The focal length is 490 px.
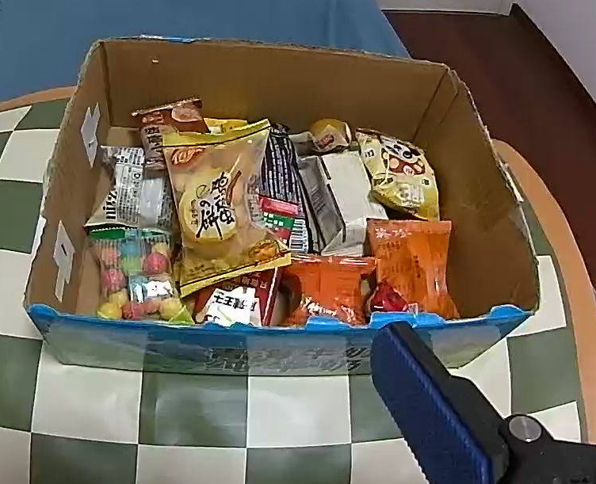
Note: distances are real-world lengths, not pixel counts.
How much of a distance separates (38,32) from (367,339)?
1172 millimetres

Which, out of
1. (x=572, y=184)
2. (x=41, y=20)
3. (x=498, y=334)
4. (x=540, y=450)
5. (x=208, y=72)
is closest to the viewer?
(x=540, y=450)

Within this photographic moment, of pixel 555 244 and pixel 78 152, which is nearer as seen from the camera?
pixel 78 152

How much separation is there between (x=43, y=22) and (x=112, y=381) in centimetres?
111.8

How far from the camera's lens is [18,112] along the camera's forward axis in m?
0.468

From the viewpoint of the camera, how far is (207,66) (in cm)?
40.4

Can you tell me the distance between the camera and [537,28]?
2.031 meters

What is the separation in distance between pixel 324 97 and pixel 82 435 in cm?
36.0

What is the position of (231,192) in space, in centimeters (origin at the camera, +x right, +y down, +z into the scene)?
(-4.7, -3.5, 34.1)

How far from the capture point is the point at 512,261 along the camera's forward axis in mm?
361

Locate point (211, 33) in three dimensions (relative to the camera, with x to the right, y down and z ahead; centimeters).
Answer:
(-19.5, -50.2, 109.0)

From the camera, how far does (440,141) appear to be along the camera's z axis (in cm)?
46.7

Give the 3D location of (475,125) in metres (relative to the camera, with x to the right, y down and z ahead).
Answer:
(0.163, -0.097, 0.411)

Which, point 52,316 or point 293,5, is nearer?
point 52,316

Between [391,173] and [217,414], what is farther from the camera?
[391,173]

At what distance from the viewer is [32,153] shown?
415mm

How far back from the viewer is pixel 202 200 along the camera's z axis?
33.7 centimetres

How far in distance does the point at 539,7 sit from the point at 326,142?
85.37 inches

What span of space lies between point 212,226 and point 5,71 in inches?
38.17

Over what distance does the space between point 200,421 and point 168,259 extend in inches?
4.98

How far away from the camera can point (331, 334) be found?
28.2 cm

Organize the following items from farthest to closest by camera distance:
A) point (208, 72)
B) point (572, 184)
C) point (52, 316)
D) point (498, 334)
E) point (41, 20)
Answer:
point (572, 184), point (41, 20), point (208, 72), point (498, 334), point (52, 316)

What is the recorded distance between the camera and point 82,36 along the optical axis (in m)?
1.046
